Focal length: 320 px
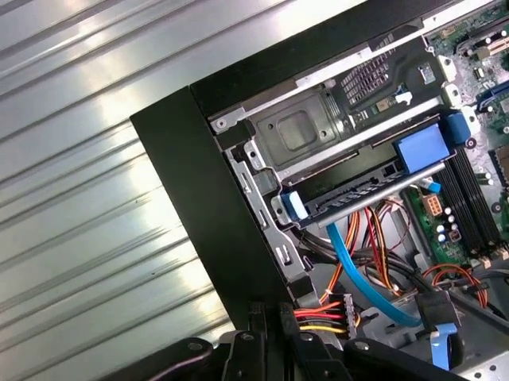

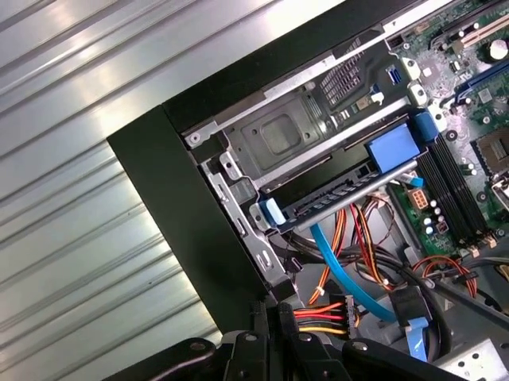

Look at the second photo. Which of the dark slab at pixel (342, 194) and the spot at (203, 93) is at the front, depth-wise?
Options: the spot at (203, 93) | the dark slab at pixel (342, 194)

the spot at (203, 93)

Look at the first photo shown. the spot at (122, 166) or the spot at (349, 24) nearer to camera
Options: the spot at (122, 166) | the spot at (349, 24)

the spot at (349, 24)

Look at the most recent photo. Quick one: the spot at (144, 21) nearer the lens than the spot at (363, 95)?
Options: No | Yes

No

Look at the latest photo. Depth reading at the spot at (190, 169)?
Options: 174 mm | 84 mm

174 mm

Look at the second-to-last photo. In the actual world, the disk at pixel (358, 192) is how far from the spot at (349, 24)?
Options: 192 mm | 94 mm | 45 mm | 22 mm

94 mm

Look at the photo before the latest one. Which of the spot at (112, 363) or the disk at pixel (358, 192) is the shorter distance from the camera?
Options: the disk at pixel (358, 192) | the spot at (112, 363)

the disk at pixel (358, 192)

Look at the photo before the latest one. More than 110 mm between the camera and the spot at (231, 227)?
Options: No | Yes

Yes

